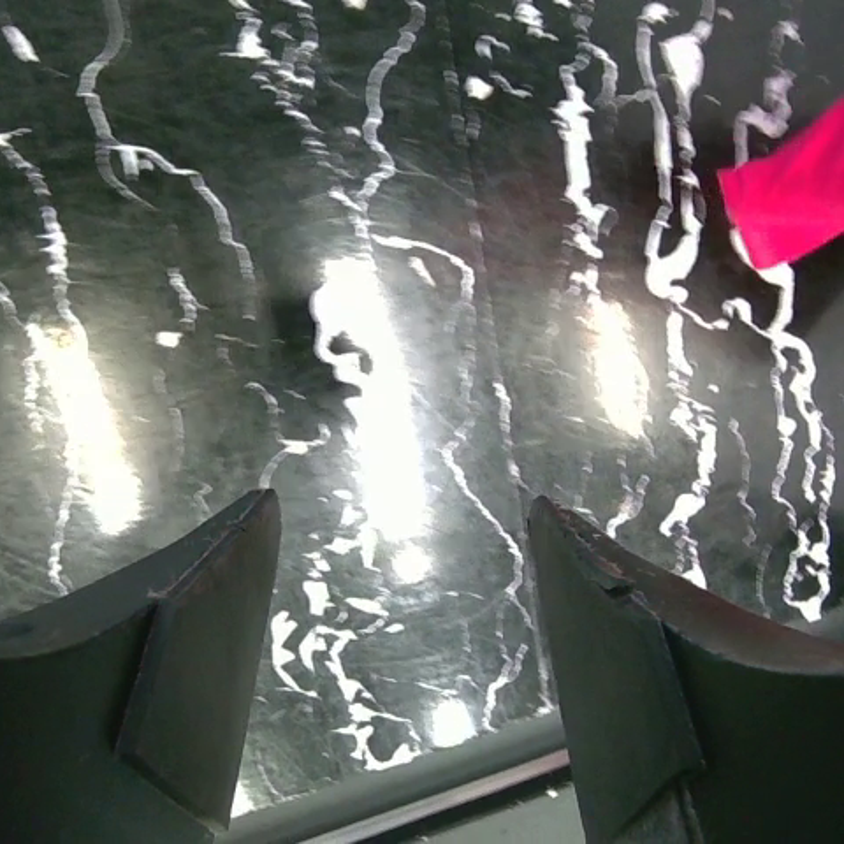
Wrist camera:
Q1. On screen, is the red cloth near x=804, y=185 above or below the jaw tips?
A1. above

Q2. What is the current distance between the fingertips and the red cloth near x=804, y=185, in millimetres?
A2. 174

